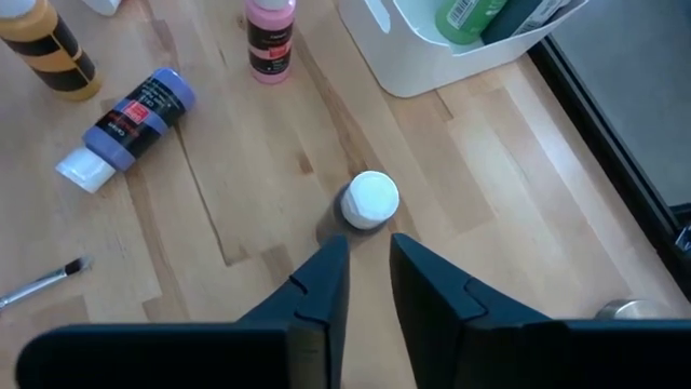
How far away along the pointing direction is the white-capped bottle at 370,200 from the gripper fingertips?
6.9 cm from the fingertips.

